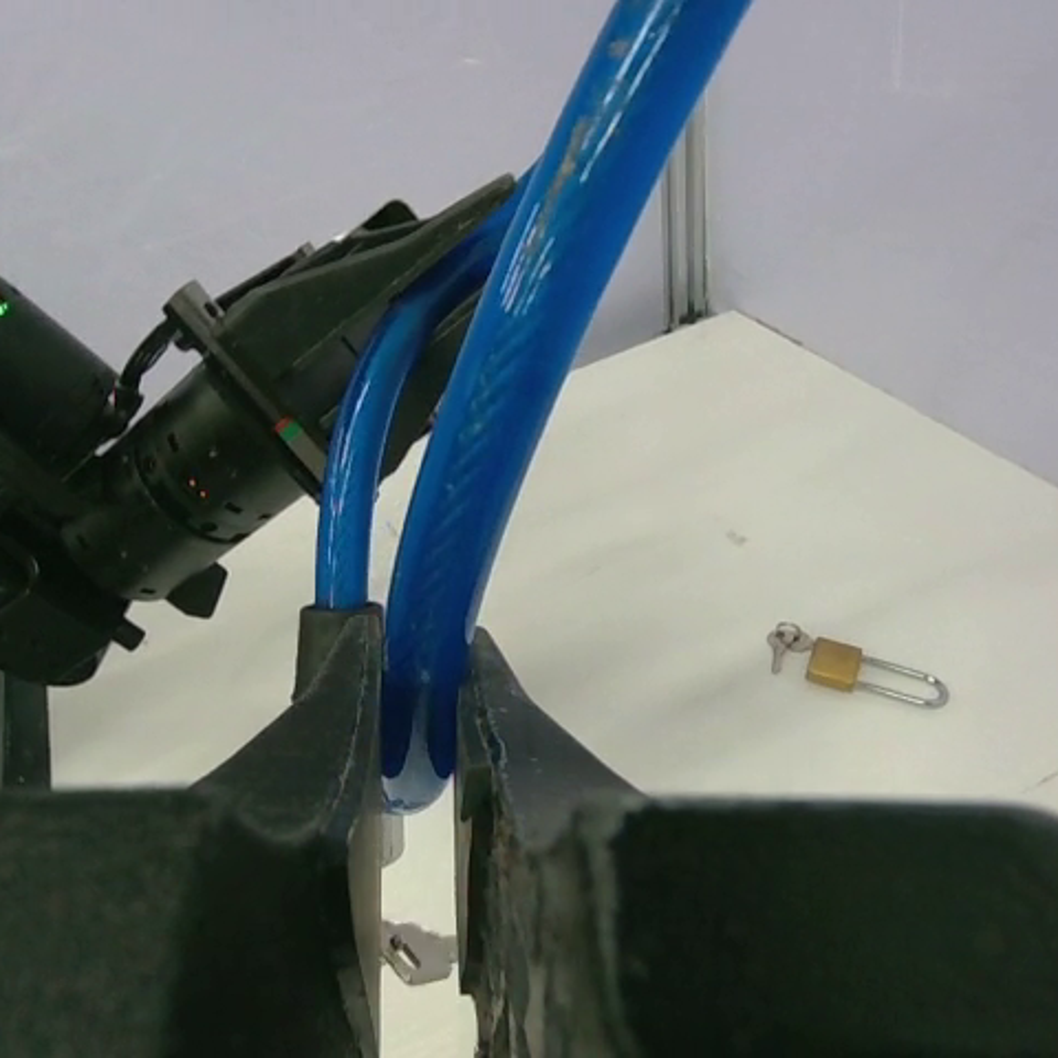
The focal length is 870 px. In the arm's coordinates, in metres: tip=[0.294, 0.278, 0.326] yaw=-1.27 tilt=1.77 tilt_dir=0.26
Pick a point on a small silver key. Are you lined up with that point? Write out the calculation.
Small silver key: pixel (424, 957)
Going straight down, the gripper lands: below the image
Error right in the image ~ -0.063 m
Error up in the image ~ 0.101 m
Image right, in the arm's axes = (cos(yaw), sin(yaw)) = (cos(-1.27), sin(-1.27)) = (0.296, -0.955)
Image up, in the arm's axes = (-sin(yaw), cos(yaw)) = (0.955, 0.296)
Move = error right * image right + error up * image up = -0.063 * (0.296, -0.955) + 0.101 * (0.955, 0.296) = (0.078, 0.090) m
Goal = tip + move = (0.294, 0.278) + (0.078, 0.090) = (0.372, 0.368) m
Length of the move = sqrt(0.078**2 + 0.090**2) = 0.119 m
Lined up (within 0.02 m)? 0.119 >= 0.02, so no
